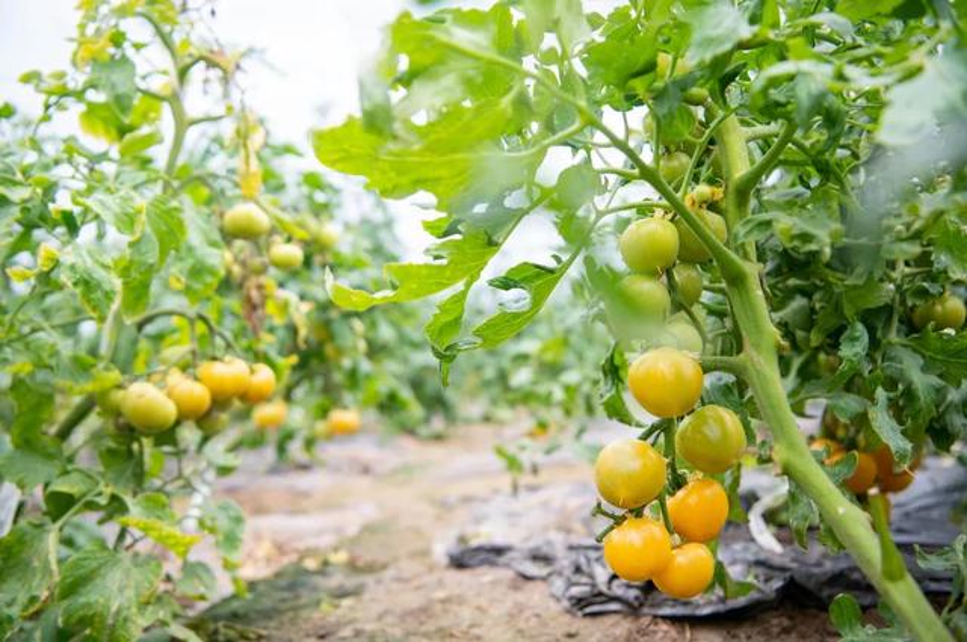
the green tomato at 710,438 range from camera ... 54.6 cm
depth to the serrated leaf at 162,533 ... 77.3 cm
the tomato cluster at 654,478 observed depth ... 54.5 cm
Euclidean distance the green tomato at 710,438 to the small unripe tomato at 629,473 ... 4.5 cm
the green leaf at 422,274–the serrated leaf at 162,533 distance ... 34.9 cm
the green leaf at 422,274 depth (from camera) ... 54.2 cm
